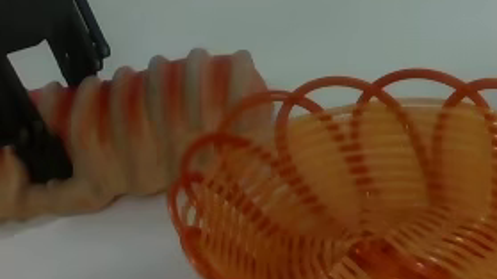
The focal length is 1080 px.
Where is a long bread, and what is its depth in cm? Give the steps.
Pixel: (104, 134)
Endpoints: (83, 84), (112, 203)
Span in pixels = √((112 − 83)² + (203 − 84)²) = 122 px
Real span ≈ 5.0 cm
Distance from the camera = focal length × real span ÷ span in pixels = 1080 × 5.0 ÷ 122 = 44.3 cm
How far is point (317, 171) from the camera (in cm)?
39.4
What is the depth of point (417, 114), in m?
0.392
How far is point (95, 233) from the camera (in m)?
0.425
